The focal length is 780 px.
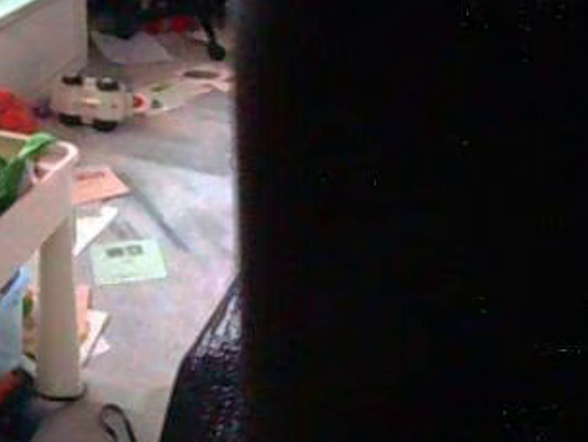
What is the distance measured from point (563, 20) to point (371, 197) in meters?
0.018

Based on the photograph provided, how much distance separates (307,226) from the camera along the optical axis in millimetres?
56

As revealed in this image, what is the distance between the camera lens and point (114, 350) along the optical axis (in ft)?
4.292

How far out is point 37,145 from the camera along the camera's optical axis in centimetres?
102.8

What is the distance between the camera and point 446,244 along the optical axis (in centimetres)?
5.6

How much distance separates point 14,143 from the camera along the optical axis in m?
1.039

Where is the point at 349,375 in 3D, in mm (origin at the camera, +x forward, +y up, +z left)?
(61, -12, -4)

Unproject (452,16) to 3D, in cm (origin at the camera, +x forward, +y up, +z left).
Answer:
(5.0, 1.3, -1.0)

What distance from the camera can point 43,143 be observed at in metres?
1.035

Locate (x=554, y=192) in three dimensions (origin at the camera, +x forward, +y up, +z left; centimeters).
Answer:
(5.3, 0.2, -1.8)

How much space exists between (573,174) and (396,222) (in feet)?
0.041

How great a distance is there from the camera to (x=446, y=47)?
5.0 centimetres

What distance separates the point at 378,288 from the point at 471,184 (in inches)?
0.42

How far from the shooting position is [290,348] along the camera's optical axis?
0.196 ft

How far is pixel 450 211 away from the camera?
54 mm

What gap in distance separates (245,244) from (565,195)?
0.023 m
